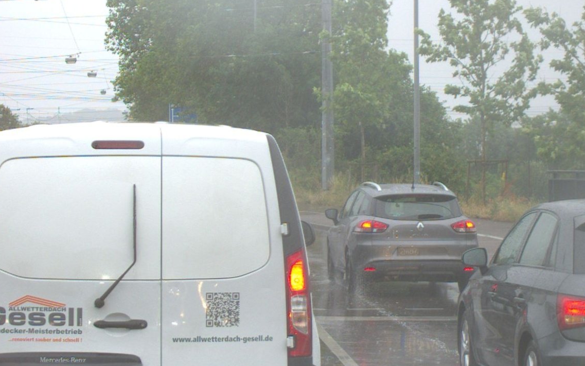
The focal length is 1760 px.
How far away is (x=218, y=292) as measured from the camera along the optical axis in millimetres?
7616

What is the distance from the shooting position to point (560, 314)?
9.95 meters

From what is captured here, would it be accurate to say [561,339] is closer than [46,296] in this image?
No

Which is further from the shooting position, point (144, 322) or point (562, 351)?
point (562, 351)

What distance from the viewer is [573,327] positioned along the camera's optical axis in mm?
9876

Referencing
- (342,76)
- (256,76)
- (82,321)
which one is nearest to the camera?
(82,321)

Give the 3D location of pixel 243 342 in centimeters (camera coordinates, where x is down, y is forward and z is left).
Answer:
(68, 763, 21)

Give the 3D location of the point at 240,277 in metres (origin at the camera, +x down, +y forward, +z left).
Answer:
(0.41, 7.66, 0.23)

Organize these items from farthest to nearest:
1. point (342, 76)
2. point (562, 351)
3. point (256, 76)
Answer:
point (256, 76) → point (342, 76) → point (562, 351)

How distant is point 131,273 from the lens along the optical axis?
24.8 ft

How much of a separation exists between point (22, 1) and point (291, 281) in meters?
1.67

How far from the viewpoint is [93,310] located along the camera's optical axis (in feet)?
24.9

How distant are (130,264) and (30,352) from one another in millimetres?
574

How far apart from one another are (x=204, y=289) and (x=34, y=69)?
1195 mm

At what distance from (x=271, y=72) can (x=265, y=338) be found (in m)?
69.1

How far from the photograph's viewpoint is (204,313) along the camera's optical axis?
7.63 m

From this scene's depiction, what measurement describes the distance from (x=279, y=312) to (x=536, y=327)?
274 centimetres

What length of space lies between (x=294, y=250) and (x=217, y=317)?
44 cm

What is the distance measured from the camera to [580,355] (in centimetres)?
985

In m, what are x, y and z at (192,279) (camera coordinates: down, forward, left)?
(0.42, 7.61, 0.43)

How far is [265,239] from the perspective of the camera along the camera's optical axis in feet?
25.2

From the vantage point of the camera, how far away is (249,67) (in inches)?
3060

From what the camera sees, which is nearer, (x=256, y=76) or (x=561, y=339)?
(x=561, y=339)
